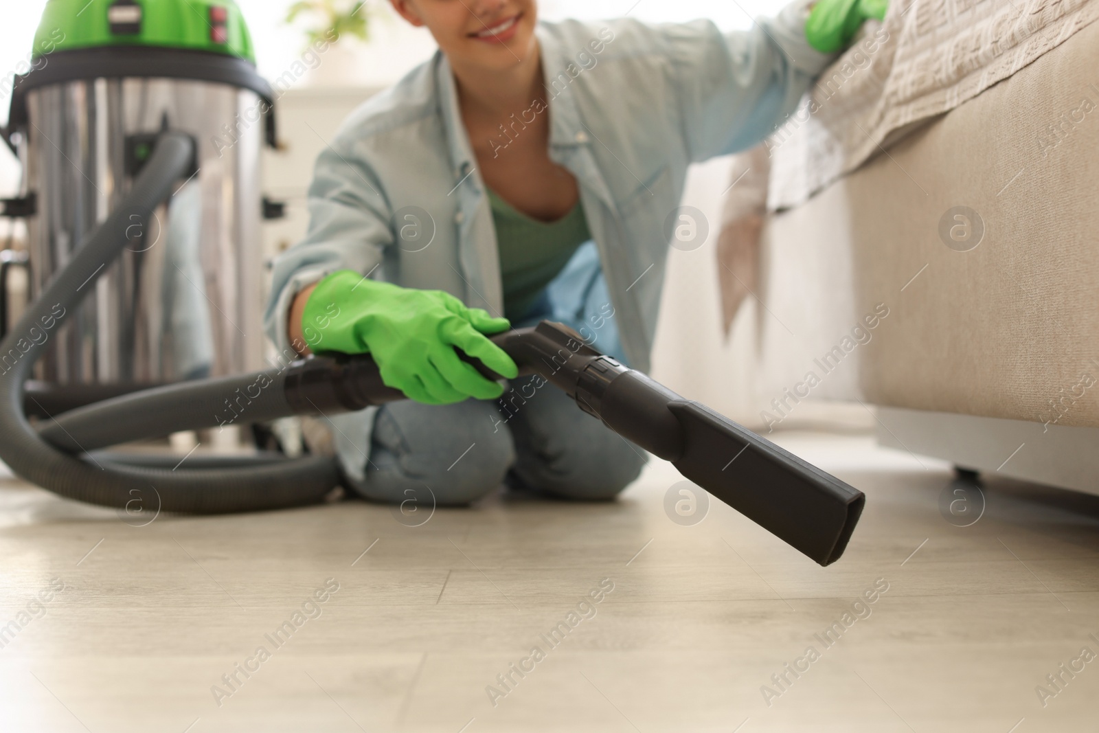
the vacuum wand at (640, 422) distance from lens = 34in
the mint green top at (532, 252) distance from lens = 52in
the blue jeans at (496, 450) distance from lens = 50in
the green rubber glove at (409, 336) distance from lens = 40in
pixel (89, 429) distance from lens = 47in
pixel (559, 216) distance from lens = 52in
